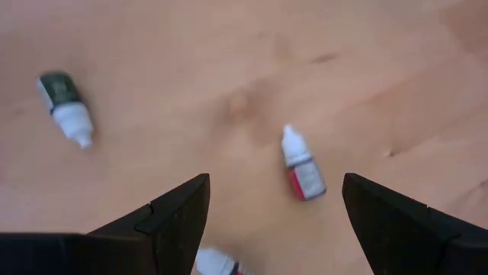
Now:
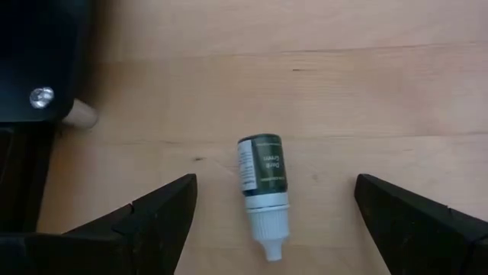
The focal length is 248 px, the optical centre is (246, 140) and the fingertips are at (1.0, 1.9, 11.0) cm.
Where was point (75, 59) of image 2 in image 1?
out of view
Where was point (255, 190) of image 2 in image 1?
[53, 108]
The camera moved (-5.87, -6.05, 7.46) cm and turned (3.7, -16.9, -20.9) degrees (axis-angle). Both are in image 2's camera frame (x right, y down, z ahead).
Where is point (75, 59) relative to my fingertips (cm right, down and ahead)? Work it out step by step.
Match in image 1: out of view, so can't triangulate
Depth by eye: about 10.8 cm
Right of the camera = (x - centre x) * depth / focal length = (75 - 246) * 10.8 / 248 = -7.4 cm
Down from the camera = (y - centre y) * depth / focal length = (59 - 140) * 10.8 / 248 = -3.5 cm
Offset = (right, down, depth) - fingertips = (-7.4, -3.5, 10.8) - (1.0, 1.9, 11.0) = (-8.4, -5.4, -0.2) cm
Between the fingers? no
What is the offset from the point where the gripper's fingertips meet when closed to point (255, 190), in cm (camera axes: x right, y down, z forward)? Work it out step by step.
Match in image 1: (53, 108)
Lens distortion: small
Without the rotation = (53, 108) rotated by (-3.7, 16.9, 20.9) degrees = (168, 83)
Disparity in y = 83 - 190 = -107 px
Pixels from centre = 83 - 140 = -57 px
Depth = (focal length * move down - pixels from centre * move ahead) / disparity = (248 * (-6.05) - (-57) * 7.46) / (-107) = (-1500.4 - (-425.22)) / (-107) = -1075.18 / (-107) = 10.0 cm
Right of the camera = (x - centre x) * depth / focal length = (255 - 246) * 10.0 / 248 = 0.4 cm
Down from the camera = (y - centre y) * depth / focal length = (190 - 140) * 10.0 / 248 = 2.0 cm
Offset = (right, down, depth) - fingertips = (0.4, 2.0, 10.0) - (1.0, 1.9, 11.0) = (-0.6, 0.1, -1.0) cm
Between the fingers? yes
